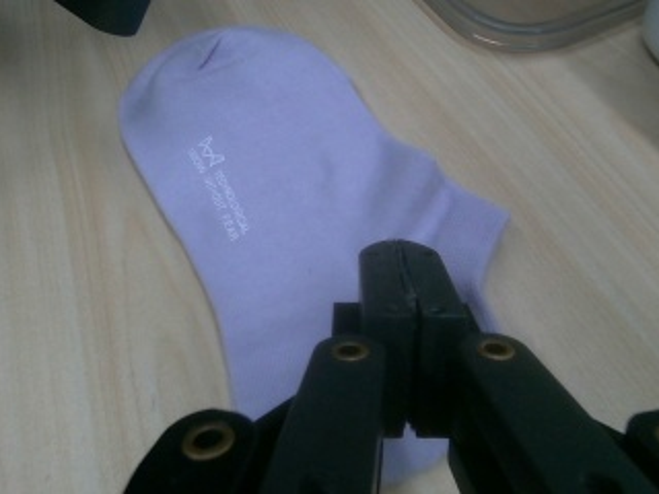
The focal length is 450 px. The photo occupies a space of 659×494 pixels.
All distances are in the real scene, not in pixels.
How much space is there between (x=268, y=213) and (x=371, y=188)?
1.43 inches

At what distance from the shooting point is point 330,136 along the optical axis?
0.541 feet

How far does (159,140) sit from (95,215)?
0.116 feet

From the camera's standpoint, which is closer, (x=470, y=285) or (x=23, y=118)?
(x=470, y=285)

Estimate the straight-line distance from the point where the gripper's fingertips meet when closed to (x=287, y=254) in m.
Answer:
0.046

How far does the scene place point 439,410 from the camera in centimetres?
6.8

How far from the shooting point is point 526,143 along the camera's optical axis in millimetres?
161

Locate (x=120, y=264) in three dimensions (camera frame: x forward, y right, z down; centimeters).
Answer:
(15.1, -6.9, 0.6)

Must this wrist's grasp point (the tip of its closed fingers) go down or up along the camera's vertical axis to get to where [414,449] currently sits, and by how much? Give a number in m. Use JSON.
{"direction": "down", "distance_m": 0.042}

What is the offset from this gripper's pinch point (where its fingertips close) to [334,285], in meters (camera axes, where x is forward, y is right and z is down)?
(0.027, -0.013, 0.005)

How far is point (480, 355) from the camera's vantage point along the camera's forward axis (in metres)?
0.057

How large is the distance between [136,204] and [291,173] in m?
0.056

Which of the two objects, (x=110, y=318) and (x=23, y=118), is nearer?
(x=110, y=318)

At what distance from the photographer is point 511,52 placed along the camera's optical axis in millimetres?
184

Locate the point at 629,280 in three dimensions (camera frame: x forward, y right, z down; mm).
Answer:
(132, 92, 11)

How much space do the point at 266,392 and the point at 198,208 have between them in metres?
0.068

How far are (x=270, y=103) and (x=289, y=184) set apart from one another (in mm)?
36

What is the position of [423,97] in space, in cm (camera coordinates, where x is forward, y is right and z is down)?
(17.6, 3.7, -5.9)

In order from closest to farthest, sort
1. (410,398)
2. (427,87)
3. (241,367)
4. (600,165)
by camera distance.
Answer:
(410,398) < (241,367) < (600,165) < (427,87)

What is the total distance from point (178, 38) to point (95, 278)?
0.388 feet

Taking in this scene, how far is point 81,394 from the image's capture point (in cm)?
13.1

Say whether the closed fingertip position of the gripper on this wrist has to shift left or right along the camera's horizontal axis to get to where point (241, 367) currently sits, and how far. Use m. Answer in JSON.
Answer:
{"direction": "left", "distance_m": 0.040}

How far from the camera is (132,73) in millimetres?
195

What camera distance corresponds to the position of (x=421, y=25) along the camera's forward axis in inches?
7.75

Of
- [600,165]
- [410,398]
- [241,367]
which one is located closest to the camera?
[410,398]

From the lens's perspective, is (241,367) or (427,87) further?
(427,87)

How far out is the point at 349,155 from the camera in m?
0.160
